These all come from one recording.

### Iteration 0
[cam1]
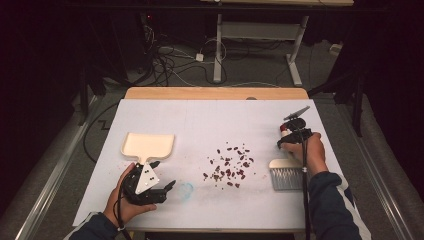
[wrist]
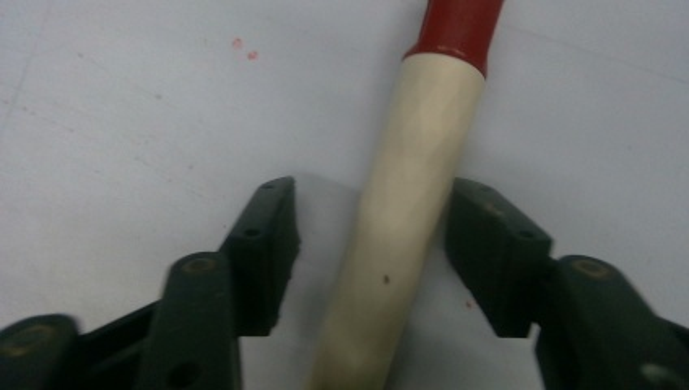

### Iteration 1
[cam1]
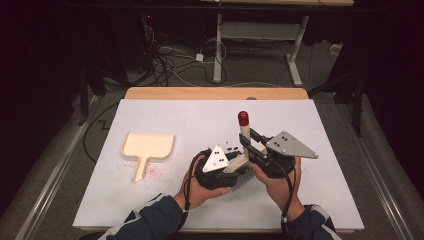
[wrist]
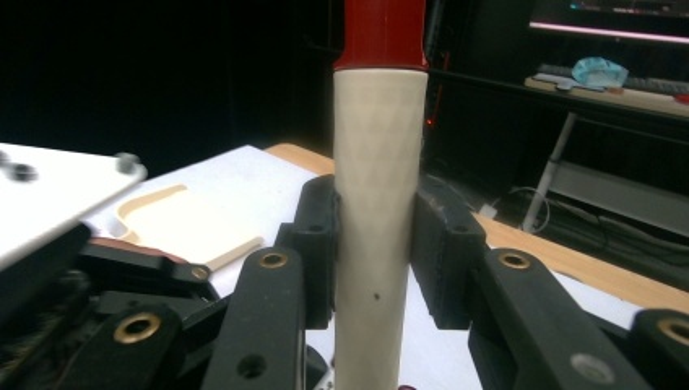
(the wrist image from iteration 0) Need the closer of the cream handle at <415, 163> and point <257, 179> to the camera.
The cream handle at <415, 163> is nearer.

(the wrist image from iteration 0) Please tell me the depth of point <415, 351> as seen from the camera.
Looks like 4.3 inches.

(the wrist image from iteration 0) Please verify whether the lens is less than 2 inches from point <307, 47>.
no

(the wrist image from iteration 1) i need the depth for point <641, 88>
The camera is 43.4 inches from point <641, 88>.

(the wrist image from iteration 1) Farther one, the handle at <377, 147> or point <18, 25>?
It's point <18, 25>.

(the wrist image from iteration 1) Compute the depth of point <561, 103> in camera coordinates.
That's 37.3 inches.

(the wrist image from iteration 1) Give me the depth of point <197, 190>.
20.0 inches or so.

